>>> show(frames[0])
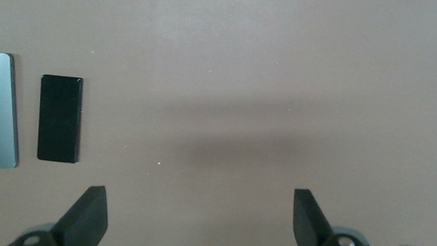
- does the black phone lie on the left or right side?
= left
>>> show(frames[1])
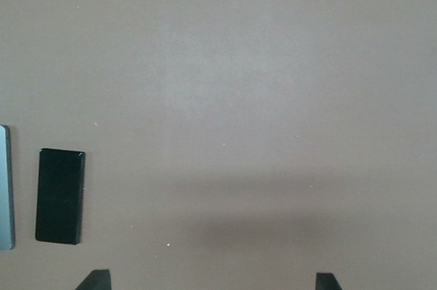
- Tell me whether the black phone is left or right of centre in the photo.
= left
